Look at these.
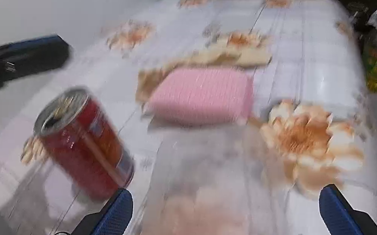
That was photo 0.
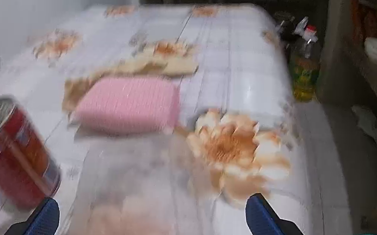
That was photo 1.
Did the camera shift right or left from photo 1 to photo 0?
left
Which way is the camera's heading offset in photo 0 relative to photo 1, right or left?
left
